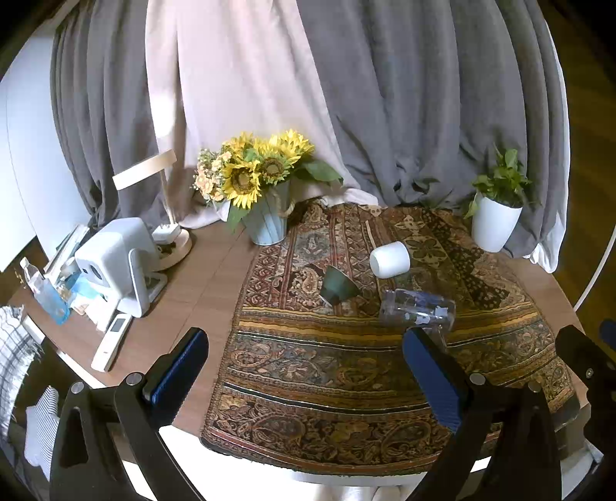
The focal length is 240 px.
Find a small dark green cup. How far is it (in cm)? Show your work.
Location: (338, 288)
Edge pixels: (324, 300), (346, 276)
Size in the image = sqrt((346 - 324)^2 + (300 - 276)^2) = 33 px
Actual size: about 5.8 cm
Depth = focal length * actual size / size in the image = 240 * 5.8 / 33 = 42.2 cm
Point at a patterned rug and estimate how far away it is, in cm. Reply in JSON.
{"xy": [317, 390], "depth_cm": 30.0}
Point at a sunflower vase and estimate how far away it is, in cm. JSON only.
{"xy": [266, 227], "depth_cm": 55.9}
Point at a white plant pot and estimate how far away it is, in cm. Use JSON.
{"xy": [495, 220], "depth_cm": 43.5}
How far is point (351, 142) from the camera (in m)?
0.586
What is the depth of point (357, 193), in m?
0.673
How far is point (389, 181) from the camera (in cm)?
58.3
